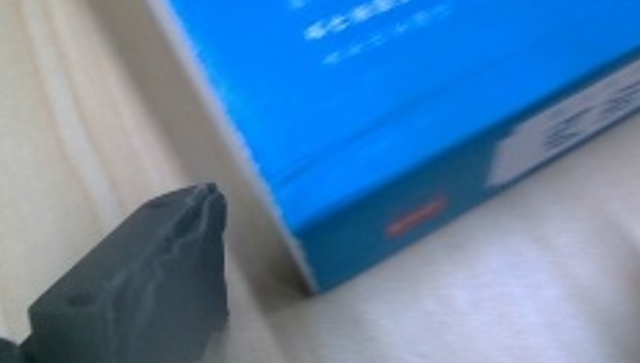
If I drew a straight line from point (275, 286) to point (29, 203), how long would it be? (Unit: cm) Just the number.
5.3
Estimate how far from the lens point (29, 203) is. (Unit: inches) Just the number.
4.9
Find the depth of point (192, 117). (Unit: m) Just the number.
0.131
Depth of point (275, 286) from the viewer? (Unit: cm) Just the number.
11.1
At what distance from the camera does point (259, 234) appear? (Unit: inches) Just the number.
4.6
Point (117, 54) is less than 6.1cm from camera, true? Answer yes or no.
No.
